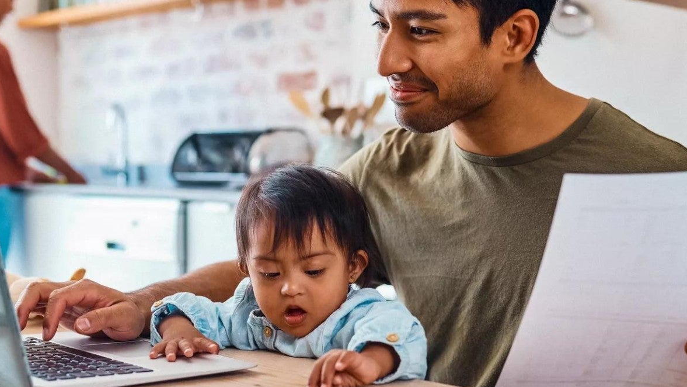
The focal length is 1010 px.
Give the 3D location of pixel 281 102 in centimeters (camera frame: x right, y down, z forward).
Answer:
(-25, -36, 394)

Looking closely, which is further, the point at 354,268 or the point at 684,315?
the point at 354,268

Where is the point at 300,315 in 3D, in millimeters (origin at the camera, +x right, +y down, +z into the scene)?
(-55, 154, 1278)

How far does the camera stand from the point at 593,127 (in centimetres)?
150

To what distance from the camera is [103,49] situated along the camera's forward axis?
488 centimetres

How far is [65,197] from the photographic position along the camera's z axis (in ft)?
12.5

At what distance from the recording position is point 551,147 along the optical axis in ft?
4.88

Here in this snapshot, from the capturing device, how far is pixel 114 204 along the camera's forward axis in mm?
3590

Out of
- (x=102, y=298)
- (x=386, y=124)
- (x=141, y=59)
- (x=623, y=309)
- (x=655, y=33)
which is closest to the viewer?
(x=623, y=309)

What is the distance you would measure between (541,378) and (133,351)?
48cm

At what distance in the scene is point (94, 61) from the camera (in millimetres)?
4940

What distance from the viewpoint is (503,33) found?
1.51 m

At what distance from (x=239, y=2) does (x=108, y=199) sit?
3.38 ft

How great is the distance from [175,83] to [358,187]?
2.90 metres

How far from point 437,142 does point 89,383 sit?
843 millimetres

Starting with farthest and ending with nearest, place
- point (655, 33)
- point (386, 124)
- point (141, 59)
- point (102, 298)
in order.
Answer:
point (141, 59) > point (386, 124) > point (655, 33) > point (102, 298)

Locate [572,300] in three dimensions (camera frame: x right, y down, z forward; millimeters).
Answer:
(230, 107, 1017)

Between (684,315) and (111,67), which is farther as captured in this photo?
(111,67)

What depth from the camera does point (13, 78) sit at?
12.2 ft

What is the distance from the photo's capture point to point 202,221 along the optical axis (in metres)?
3.21

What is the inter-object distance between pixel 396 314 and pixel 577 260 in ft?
0.86

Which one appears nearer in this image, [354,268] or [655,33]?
[354,268]

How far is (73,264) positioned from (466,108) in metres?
2.64
